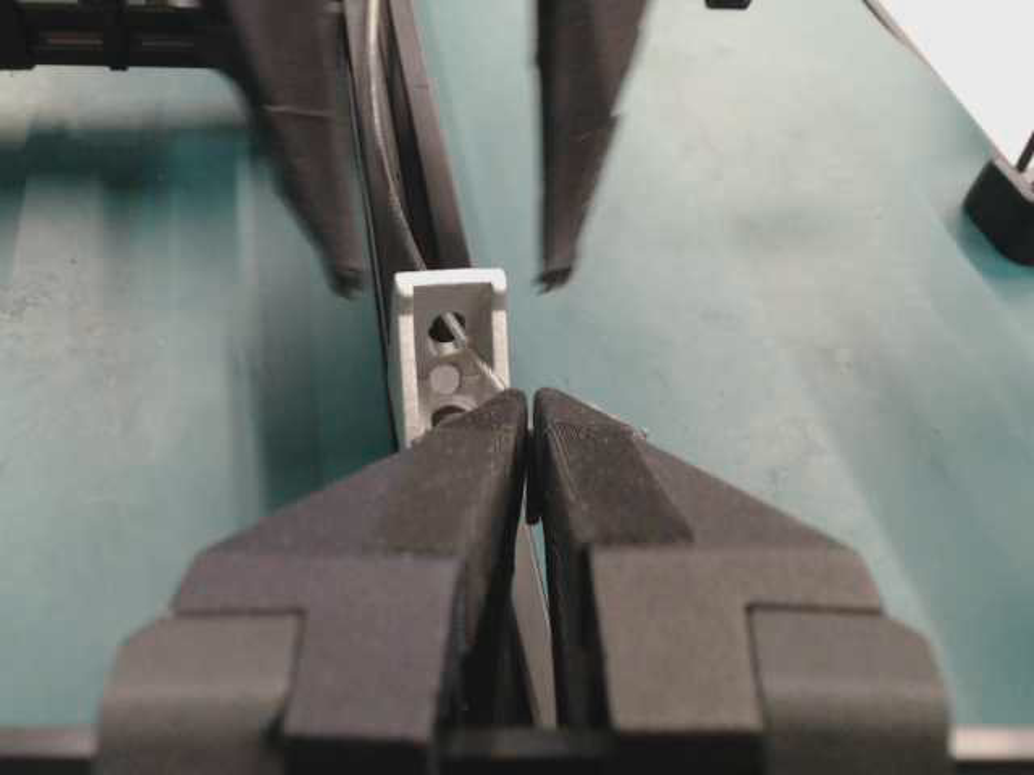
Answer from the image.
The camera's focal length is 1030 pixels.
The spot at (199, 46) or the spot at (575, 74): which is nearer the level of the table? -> The spot at (199, 46).
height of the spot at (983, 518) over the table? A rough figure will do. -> 0 cm.
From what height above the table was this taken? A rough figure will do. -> 18 cm.
